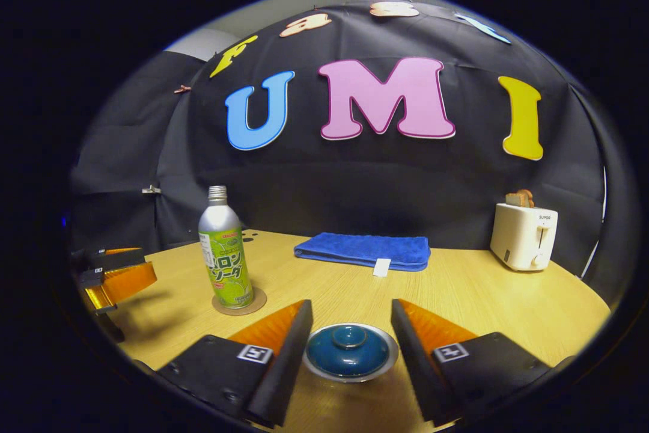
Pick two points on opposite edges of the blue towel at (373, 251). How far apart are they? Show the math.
Real size ≈ 37.2 cm
Endpoints: (294, 248), (429, 254)
Size in pixels = sqrt((429 - 294)^2 + (254 - 248)^2) = 135 px
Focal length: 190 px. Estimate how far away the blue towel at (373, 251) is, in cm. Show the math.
Depth = focal length * real size / size in pixels = 190 * 37.2 / 135 = 52.4 cm
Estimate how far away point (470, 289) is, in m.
0.308
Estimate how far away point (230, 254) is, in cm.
22.0
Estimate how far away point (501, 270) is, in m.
0.365
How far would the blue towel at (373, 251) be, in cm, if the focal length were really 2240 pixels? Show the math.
Depth = focal length * real size / size in pixels = 2240 * 37.2 / 135 = 617.2 cm
